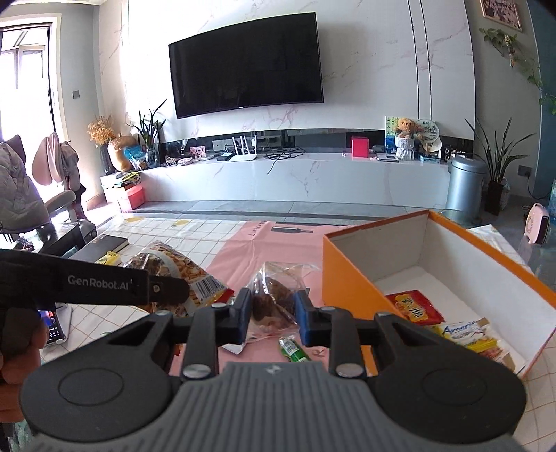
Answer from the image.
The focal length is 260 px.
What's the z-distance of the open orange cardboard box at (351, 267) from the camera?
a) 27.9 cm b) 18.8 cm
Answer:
a) 27.9 cm
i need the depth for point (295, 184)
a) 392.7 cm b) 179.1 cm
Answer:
b) 179.1 cm
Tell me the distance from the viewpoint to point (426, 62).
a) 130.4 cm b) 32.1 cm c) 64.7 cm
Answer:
a) 130.4 cm
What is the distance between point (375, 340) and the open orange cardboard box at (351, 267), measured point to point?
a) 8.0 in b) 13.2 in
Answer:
a) 8.0 in
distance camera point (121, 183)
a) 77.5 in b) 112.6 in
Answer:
a) 77.5 in
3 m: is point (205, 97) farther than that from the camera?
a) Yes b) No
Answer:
b) No
